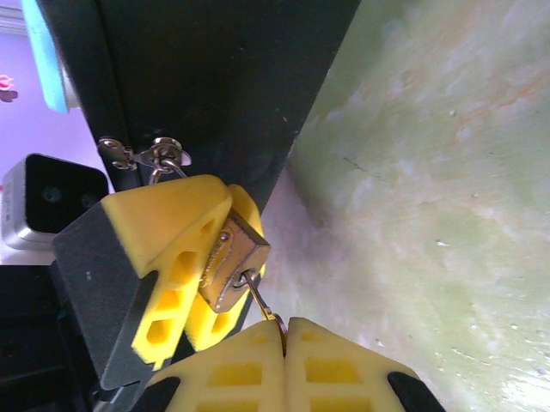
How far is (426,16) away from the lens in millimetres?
147

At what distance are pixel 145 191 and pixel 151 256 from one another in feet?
0.083

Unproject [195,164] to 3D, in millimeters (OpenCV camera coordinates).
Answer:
(-38, -20, 155)

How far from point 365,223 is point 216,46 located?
127 millimetres

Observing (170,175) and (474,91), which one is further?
(170,175)

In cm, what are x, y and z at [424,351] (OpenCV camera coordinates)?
(7.1, 7.0, 16.0)

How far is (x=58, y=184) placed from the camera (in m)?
0.161

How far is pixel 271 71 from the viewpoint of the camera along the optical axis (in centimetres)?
11.3

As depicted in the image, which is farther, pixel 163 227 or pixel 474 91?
pixel 474 91

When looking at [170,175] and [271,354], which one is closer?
[271,354]

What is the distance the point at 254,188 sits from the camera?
7.15 inches

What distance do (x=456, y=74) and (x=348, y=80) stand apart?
7.1 cm

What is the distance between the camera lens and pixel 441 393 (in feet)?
0.502

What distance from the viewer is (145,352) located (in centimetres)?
10.5

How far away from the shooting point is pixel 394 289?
6.90 inches

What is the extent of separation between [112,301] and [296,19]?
0.326 ft

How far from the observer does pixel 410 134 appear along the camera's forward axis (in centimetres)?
15.9
